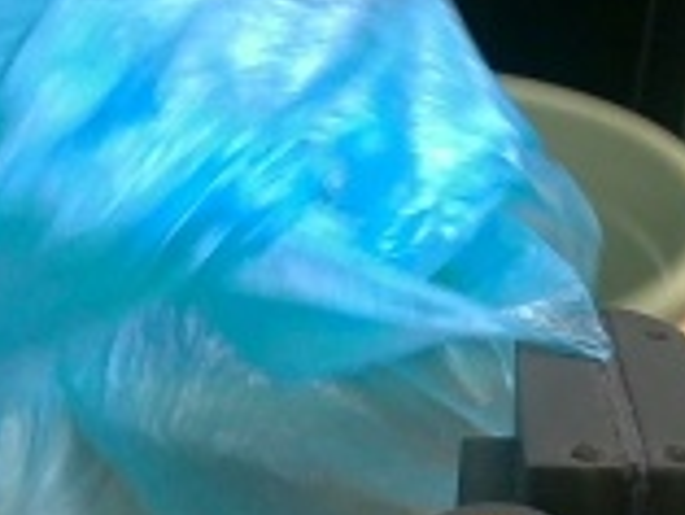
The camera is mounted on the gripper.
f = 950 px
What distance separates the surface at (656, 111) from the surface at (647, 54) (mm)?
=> 102mm or so.
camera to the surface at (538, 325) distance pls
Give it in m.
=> About 0.109m.
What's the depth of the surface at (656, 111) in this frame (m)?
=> Estimated at 1.574m.
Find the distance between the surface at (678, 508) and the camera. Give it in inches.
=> Roughly 3.0in from the viewpoint.
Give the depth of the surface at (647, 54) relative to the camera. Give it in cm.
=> Depth: 152.8cm.
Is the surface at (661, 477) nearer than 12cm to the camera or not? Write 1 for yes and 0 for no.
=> 1
